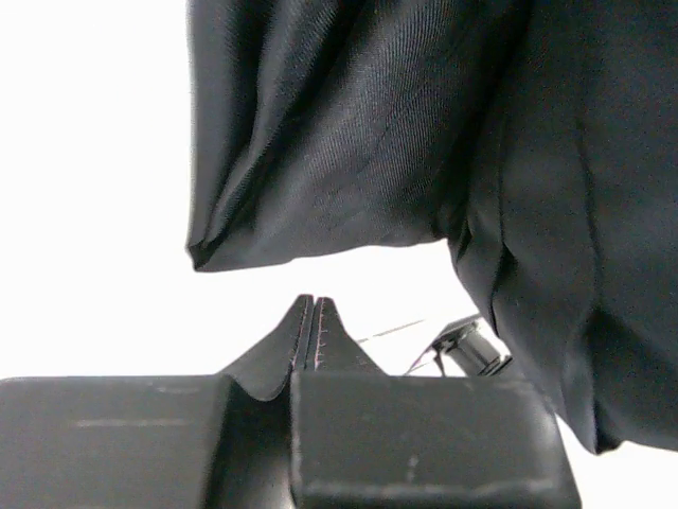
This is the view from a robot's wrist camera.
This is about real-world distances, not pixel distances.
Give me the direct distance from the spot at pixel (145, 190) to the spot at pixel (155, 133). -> 2.0 cm
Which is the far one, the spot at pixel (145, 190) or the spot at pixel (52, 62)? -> the spot at pixel (145, 190)
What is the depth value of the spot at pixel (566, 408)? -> 14.2 cm
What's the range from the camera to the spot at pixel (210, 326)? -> 20.0 cm
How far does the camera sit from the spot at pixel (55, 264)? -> 13.1 cm
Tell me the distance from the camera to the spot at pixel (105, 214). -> 13.0 cm
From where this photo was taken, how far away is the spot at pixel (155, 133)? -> 12.2 cm
